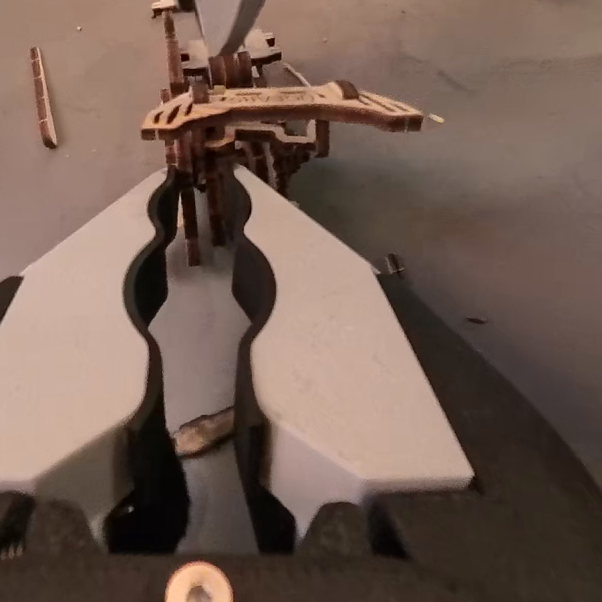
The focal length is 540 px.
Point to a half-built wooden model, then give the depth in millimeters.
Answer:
[276, 116], 116 millimeters

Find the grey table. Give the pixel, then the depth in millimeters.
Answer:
(534, 279), 172 millimeters

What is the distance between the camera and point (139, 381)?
0.07m

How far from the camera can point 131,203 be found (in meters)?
0.11

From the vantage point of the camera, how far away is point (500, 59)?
0.19m

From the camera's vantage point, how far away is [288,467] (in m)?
0.07
